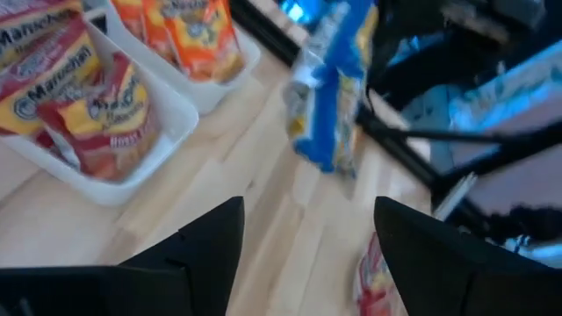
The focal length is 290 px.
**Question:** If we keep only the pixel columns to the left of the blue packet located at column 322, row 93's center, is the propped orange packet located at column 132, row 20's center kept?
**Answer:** yes

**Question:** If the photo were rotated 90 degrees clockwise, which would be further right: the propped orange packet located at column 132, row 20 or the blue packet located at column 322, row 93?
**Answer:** the propped orange packet

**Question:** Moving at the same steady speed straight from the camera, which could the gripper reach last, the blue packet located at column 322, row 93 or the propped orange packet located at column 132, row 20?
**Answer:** the propped orange packet

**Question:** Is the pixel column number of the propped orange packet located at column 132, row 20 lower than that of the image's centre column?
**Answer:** yes

